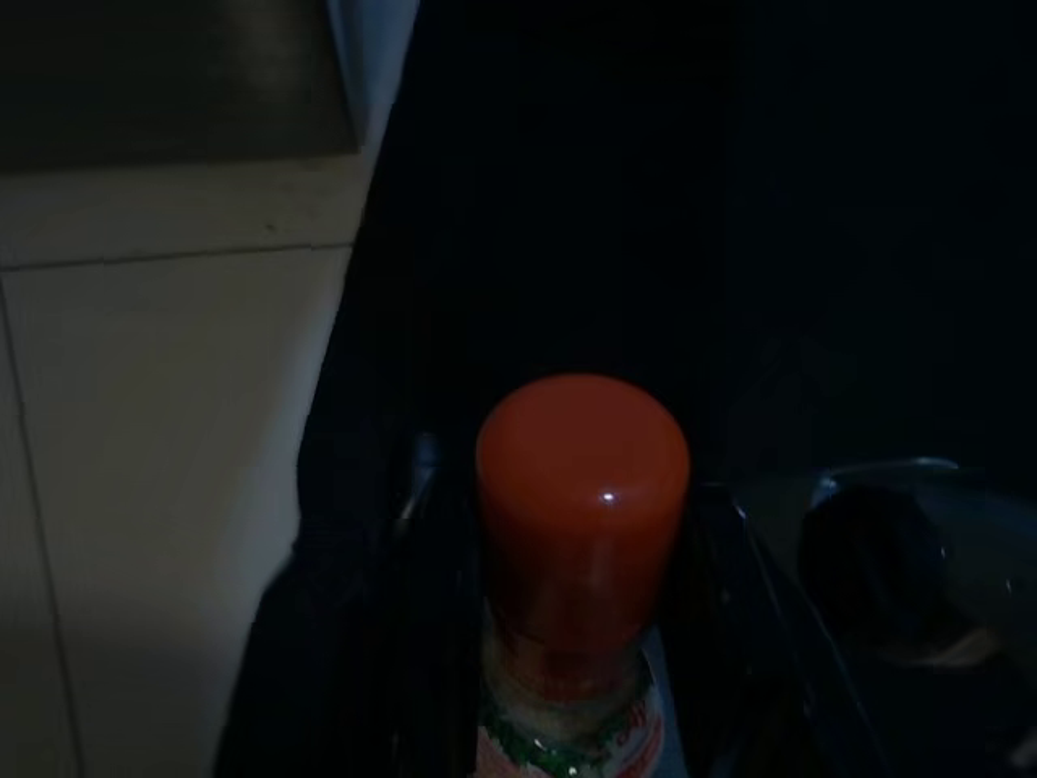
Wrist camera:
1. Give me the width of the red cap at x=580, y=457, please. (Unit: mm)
Approx. 22 mm.
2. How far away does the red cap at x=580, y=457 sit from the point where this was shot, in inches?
Approx. 2.8 in.
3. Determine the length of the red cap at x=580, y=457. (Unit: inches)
Approx. 1.4 in.
